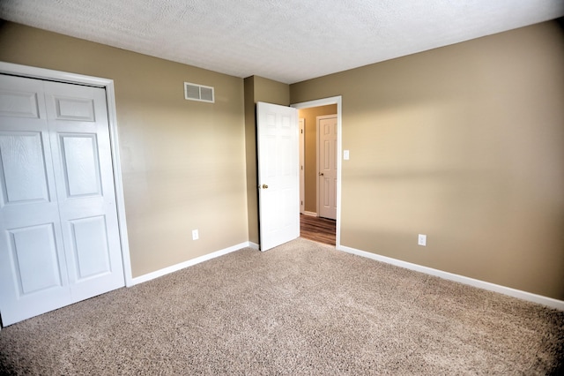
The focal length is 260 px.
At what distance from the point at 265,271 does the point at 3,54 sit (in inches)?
118

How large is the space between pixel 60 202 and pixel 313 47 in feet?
9.13

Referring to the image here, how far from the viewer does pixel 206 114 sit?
3.30 metres

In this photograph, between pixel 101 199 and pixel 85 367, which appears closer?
pixel 85 367

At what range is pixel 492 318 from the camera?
216cm

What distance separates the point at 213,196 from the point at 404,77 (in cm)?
269

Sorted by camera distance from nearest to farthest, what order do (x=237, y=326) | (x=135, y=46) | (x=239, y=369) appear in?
(x=239, y=369) < (x=237, y=326) < (x=135, y=46)

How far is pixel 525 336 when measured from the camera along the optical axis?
194cm

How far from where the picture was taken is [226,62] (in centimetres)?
299

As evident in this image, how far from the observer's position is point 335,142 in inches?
209

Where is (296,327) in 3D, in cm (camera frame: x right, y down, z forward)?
(12, 111, 210)

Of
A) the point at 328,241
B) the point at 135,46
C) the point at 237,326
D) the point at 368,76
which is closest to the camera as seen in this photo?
the point at 237,326

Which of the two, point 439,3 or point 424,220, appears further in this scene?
point 424,220

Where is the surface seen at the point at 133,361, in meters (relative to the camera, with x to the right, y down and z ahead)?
(-1.00, 1.17, 1.77)

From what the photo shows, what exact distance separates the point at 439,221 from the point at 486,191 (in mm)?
532

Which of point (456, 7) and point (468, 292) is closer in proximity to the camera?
point (456, 7)

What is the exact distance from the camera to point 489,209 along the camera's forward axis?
252 centimetres

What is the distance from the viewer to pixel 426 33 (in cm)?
236

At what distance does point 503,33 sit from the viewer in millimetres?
2328

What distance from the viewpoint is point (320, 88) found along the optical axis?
3.69 meters

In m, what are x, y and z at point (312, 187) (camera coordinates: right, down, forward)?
(0.67, -0.01, 5.78)

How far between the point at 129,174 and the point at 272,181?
1761mm

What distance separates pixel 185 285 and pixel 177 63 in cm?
248
